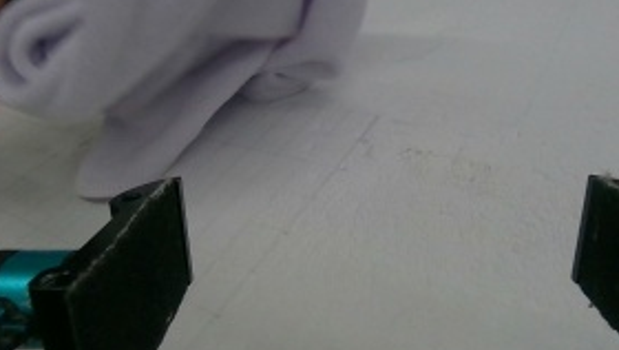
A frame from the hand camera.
<question>Give me the range from the camera to the spot at pixel 611,47. Use centimetres. Don't use digits.</question>
<answer>twenty-seven centimetres</answer>
<question>Can you see whether the spot at pixel 38,23 or the spot at pixel 573,246 is farther from the camera?</question>
<answer>the spot at pixel 38,23</answer>
<question>What is the distance between the camera and the spot at pixel 609,40 in centimetres? Don't use digits.</question>
<answer>twenty-eight centimetres</answer>
<question>The spot at pixel 438,198 is how far from the camera in centimetres? Don't use digits.</question>
<answer>twenty-one centimetres</answer>
<question>how far between the spot at pixel 38,23 and the spot at pixel 573,246
Use centimetres. Don't use digits.</question>
<answer>twenty-four centimetres</answer>
<question>So how far away from us is the spot at pixel 63,222 in this picture in centimetres? Don't use digits.</question>
<answer>twenty-six centimetres</answer>
